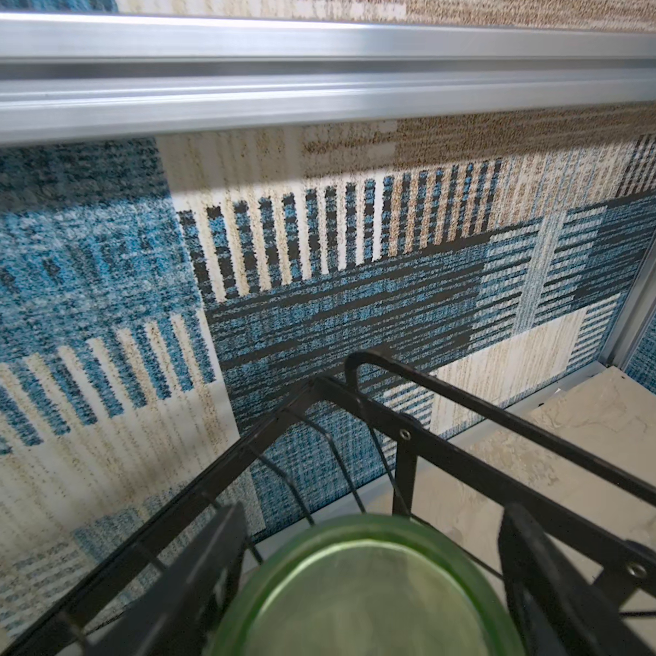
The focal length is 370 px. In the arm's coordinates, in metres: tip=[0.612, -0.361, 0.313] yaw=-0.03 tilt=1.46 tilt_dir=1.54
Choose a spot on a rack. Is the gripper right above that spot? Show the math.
Rack: at (637, 570)
Spot straight below the gripper: (373, 526)
Gap right in the image ~ 0.096 m
Gap up in the image ~ 0.012 m (measured in the arm's xy plane; from this camera angle, the point appears below the landing spot)
Image right, in the arm's axes = (cos(yaw), sin(yaw)) = (cos(-0.03), sin(-0.03)) = (1.000, -0.030)
Image up, in the arm's axes = (-sin(yaw), cos(yaw)) = (0.030, 1.000)
Move = gap right * image right + gap up * image up = 0.096 * (1.000, -0.030) + 0.012 * (0.030, 1.000) = (0.096, 0.009) m
New position = tip + move = (0.612, -0.361) + (0.096, 0.009) = (0.708, -0.352) m
Length of the move = sqrt(0.096**2 + 0.009**2) = 0.096 m
Lined up (within 0.02 m)? 0.096 >= 0.02, so no
